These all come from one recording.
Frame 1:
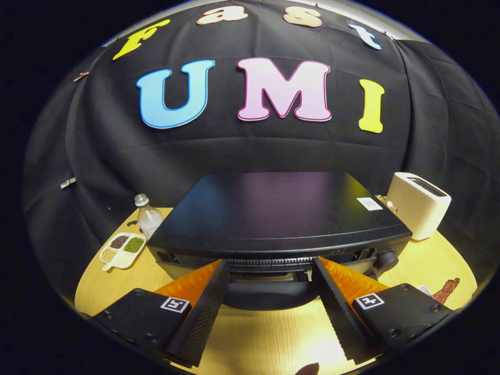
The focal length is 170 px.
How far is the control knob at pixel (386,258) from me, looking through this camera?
13.6 centimeters
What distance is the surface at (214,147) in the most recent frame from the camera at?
58.4 centimeters
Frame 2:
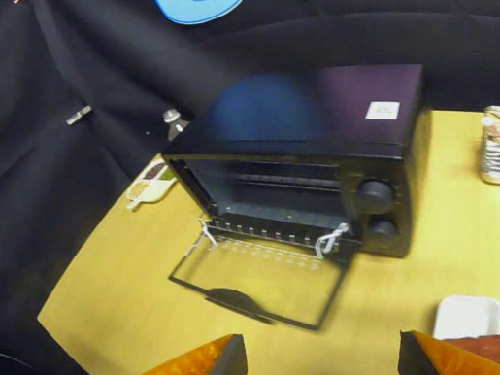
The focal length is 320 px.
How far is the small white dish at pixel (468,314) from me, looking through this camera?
25.6 centimeters
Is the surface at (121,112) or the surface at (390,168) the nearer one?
The surface at (390,168)
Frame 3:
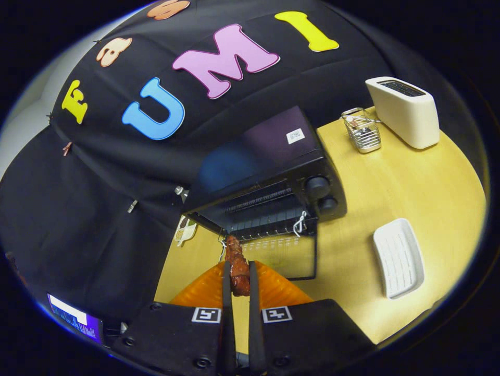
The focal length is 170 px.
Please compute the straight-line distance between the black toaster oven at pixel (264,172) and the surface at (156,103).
67.6 centimeters
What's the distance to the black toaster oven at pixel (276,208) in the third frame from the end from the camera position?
20.4 centimeters
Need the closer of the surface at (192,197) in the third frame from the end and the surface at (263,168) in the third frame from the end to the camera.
The surface at (192,197) in the third frame from the end
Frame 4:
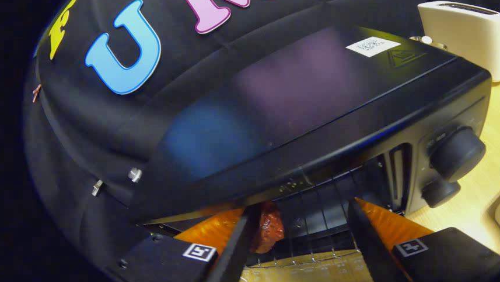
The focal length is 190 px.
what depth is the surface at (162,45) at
46.1 centimeters
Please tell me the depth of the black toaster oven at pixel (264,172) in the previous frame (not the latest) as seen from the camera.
25.9 centimeters
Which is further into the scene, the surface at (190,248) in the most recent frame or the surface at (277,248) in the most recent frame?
The surface at (277,248) in the most recent frame
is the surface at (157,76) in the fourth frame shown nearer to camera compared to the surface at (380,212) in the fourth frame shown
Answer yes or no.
No
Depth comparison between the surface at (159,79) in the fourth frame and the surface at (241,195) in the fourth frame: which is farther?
The surface at (159,79) in the fourth frame
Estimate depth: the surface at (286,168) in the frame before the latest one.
23.5 centimeters
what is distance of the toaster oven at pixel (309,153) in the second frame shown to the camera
30.2 centimeters
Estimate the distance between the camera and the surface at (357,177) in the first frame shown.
65.0 centimeters
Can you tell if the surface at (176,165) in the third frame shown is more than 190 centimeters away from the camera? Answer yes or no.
No
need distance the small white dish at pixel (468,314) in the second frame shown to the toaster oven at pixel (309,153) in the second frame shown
26.6 centimeters
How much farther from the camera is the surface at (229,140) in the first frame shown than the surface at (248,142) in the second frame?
21.6 centimeters
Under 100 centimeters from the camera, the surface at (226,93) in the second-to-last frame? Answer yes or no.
Yes
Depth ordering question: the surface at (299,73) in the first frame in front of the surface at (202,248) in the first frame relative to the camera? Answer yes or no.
No
